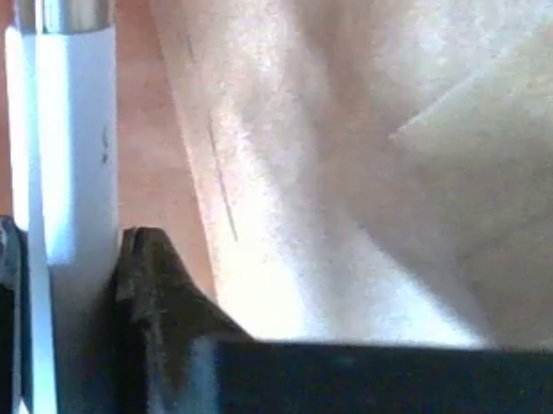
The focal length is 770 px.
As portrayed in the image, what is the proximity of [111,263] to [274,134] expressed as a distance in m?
0.09

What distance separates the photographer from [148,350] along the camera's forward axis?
83 mm

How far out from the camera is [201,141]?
0.22 m

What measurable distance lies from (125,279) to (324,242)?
3.05 inches

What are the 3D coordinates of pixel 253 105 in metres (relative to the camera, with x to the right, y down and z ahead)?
(-0.006, -0.026, 0.197)

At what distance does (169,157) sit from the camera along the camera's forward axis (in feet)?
0.76

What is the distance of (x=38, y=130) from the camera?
10.0cm

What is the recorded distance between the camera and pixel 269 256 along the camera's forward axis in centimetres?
19.3

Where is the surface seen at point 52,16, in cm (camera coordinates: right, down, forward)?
(-2.8, -2.4, 9.4)

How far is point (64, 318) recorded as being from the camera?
106mm

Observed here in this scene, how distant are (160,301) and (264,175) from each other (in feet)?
0.32

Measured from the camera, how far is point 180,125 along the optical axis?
23.4 cm

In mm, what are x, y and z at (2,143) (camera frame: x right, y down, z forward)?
(-83, -19, 225)

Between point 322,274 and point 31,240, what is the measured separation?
0.09 m

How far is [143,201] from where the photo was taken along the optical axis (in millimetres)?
228

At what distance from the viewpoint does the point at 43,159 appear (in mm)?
102
